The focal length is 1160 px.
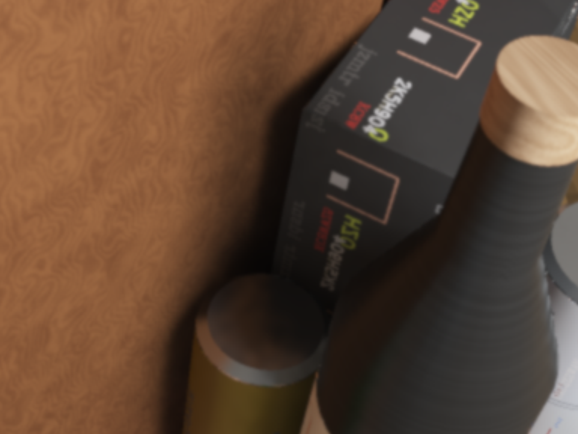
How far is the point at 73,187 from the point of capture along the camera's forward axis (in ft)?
1.101

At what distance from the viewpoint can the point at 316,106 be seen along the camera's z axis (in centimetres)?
40.2

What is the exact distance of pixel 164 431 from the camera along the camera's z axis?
0.517 metres

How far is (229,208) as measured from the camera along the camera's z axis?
0.435 m

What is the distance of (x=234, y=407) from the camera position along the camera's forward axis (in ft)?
1.445

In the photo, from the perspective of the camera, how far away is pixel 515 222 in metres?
0.315

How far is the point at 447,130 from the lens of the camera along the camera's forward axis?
15.87 inches

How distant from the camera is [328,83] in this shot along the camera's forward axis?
1.348 ft

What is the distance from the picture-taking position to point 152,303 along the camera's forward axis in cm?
42.7
